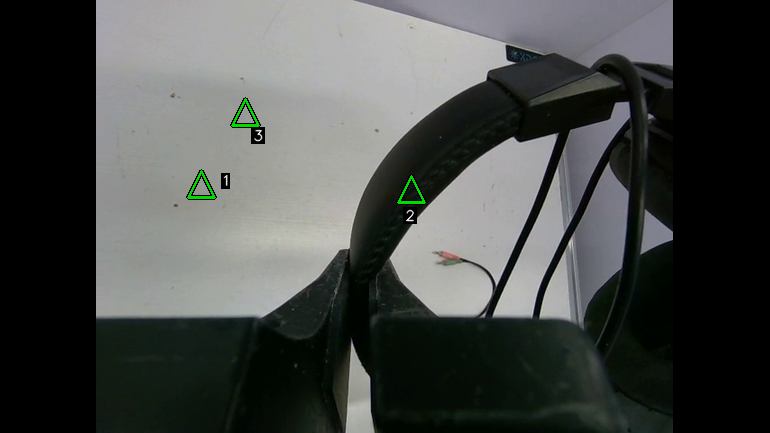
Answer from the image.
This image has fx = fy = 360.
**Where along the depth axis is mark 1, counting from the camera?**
approx. 0.459 metres

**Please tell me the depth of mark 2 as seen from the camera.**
approx. 0.097 metres

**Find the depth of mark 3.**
approx. 0.490 metres

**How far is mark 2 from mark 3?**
approx. 0.461 metres

